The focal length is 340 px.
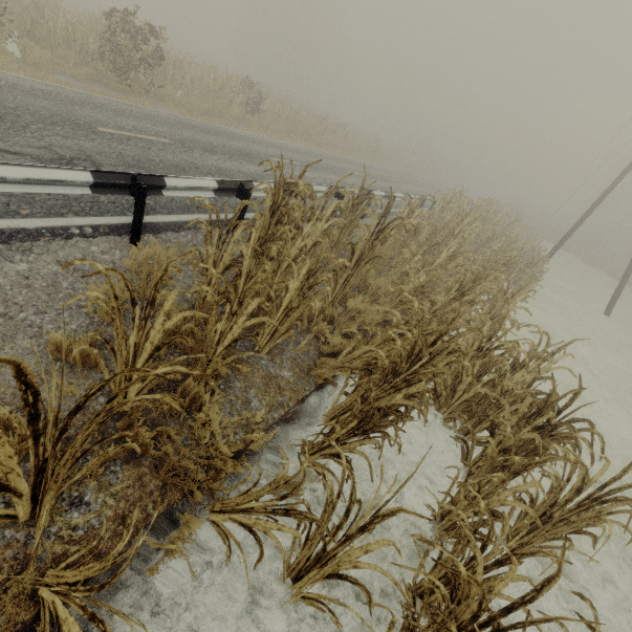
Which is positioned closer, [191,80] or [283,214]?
[283,214]

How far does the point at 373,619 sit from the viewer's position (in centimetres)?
287

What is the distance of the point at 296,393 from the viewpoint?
407 centimetres

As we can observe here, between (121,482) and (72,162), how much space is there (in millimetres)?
5536

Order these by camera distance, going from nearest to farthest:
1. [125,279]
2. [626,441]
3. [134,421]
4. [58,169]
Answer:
[125,279] → [134,421] → [58,169] → [626,441]

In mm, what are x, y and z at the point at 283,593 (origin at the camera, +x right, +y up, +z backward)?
(-258, -2193, -2675)

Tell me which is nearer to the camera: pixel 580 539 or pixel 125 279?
pixel 125 279

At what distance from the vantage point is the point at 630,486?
2.95 meters

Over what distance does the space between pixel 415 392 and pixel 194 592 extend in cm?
251

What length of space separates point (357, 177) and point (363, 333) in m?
13.1

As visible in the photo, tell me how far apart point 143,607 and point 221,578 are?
0.57 metres

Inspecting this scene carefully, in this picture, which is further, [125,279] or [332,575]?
[332,575]

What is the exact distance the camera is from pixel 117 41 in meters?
11.2

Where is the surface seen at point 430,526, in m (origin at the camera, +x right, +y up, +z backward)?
(1.20, -2.21, -3.56)

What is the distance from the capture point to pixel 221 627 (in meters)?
2.44

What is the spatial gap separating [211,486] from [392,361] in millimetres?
1968

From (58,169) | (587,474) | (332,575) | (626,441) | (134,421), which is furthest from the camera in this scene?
(626,441)

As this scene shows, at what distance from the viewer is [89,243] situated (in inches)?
173

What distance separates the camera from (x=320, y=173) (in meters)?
13.5

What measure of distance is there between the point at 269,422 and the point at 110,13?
1540 centimetres
